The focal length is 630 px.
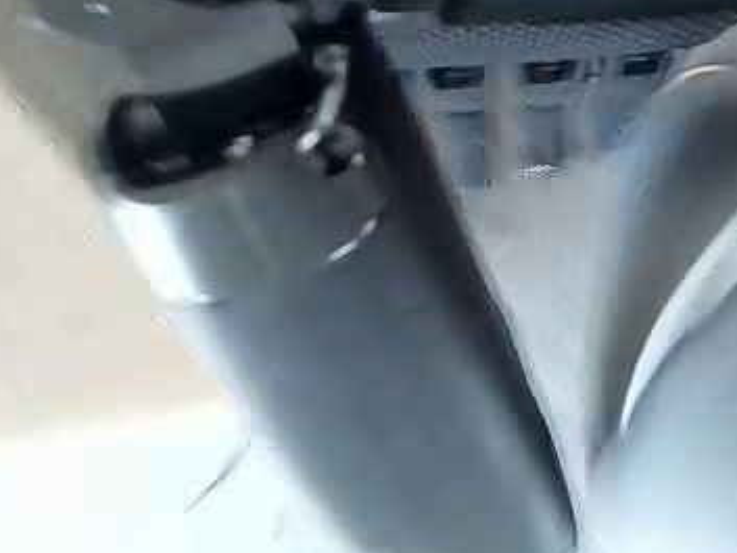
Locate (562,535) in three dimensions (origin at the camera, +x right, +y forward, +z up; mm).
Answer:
(31, 100, -42)

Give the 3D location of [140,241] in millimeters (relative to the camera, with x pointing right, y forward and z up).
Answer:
(-23, 70, 4)

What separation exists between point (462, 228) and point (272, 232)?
26mm

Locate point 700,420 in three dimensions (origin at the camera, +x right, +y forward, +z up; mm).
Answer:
(71, 127, -31)

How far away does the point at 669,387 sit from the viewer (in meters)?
0.137

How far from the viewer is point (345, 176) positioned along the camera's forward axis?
6.5 centimetres

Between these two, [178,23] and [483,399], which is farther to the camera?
[483,399]

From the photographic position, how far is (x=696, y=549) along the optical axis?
12.3 centimetres

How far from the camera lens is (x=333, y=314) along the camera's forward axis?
0.237ft

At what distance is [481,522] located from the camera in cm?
9.4

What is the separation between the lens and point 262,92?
2.44 inches

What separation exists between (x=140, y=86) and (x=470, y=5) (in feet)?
0.108

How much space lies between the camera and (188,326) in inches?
2.99

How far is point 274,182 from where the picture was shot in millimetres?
63

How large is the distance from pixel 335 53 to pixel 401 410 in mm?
44

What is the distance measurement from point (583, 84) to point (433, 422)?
0.053 meters

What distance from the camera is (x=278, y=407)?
8.1cm

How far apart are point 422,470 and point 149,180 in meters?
0.050

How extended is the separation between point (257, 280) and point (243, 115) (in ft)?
0.056
